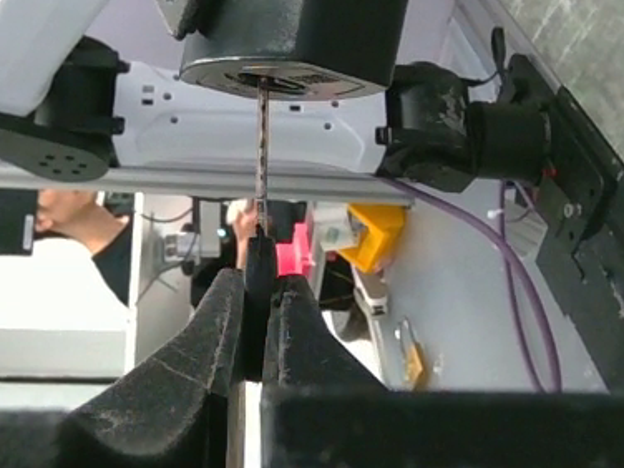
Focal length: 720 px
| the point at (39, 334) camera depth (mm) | 3393 |
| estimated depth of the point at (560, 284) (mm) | 558 |
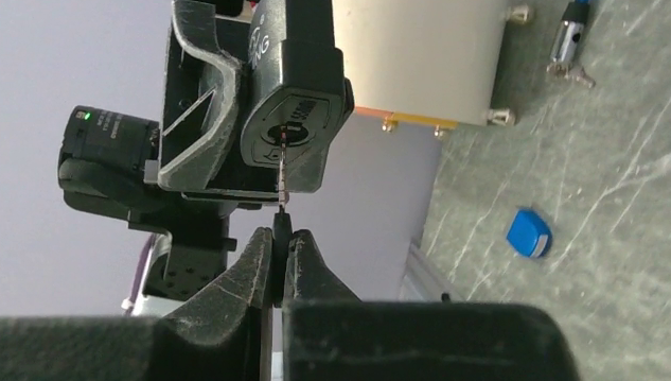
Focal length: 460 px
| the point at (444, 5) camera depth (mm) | 509 |
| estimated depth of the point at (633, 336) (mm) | 412 |
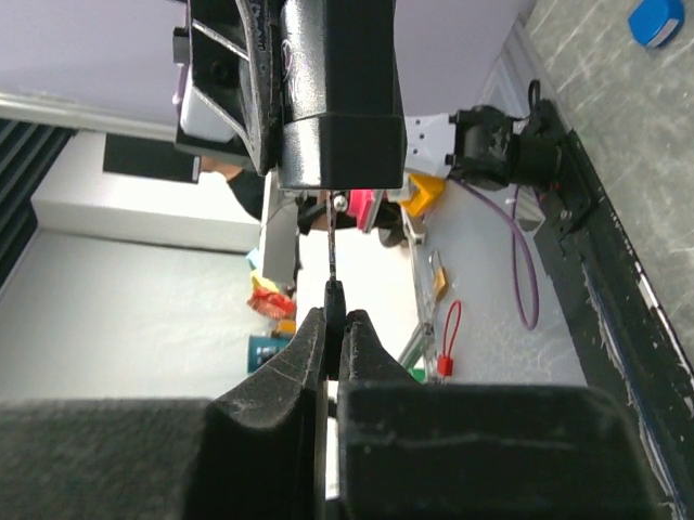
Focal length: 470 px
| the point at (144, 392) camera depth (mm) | 2938 |
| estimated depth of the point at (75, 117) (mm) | 832 |
